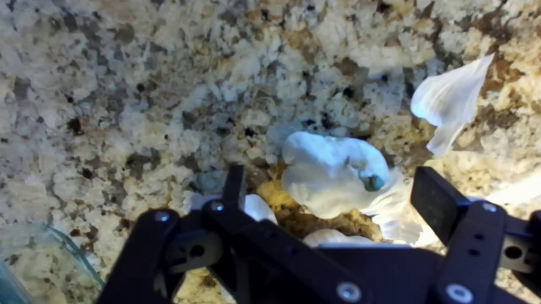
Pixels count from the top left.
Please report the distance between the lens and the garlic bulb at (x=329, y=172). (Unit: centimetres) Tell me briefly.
The depth of the garlic bulb at (x=329, y=172) is 13.7 cm.

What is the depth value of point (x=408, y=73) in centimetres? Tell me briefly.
Point (x=408, y=73) is at a depth of 16.5 cm.

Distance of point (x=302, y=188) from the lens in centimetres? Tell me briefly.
By my estimate, point (x=302, y=188) is 14.5 cm from the camera.

